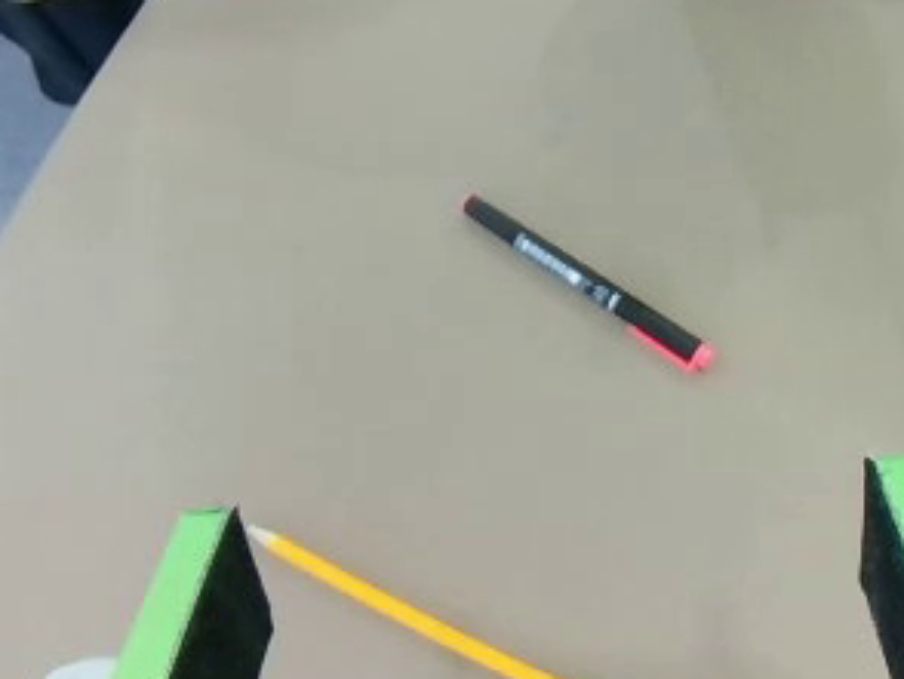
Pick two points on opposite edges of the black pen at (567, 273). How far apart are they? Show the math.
Real size: about 13.2 cm
Edge pixels: (465, 207), (707, 364)
Apparent size = sqrt((707 - 465)^2 + (364 - 207)^2) = 288 px
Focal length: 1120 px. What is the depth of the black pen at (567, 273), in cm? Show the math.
Distance from the camera = focal length * real size / apparent size = 1120 * 13.2 / 288 = 51.3 cm
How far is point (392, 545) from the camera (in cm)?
45.9
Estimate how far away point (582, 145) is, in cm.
52.9
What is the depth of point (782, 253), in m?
0.493
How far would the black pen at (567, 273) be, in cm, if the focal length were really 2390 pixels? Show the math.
Distance from the camera = focal length * real size / apparent size = 2390 * 13.2 / 288 = 109.5 cm
